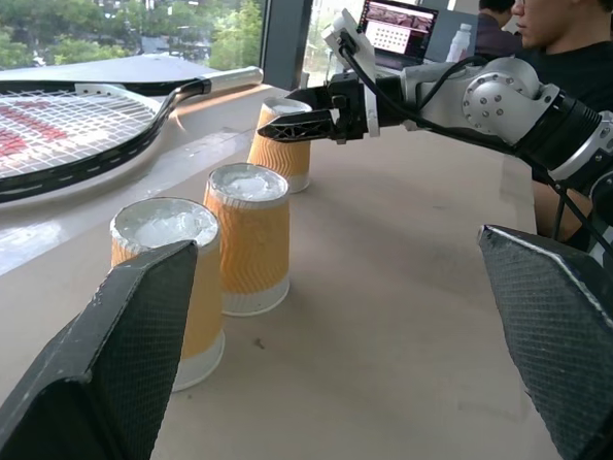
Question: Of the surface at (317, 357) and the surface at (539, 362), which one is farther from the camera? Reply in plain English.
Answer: Given the surface at (539, 362) and the surface at (317, 357), the farther one from the lens is the surface at (317, 357).

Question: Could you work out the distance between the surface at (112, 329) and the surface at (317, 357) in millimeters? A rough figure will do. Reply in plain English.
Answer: Taking depth into account, the surface at (112, 329) and the surface at (317, 357) are 205 mm apart.

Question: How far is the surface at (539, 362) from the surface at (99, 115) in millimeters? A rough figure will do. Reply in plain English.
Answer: The distance separating the surface at (539, 362) and the surface at (99, 115) is roughly 522 mm.

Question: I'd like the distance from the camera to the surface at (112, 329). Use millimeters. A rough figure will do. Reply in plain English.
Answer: From the viewpoint of this photo, the surface at (112, 329) is 62 mm away.

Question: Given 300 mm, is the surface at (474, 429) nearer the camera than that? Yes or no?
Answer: Yes

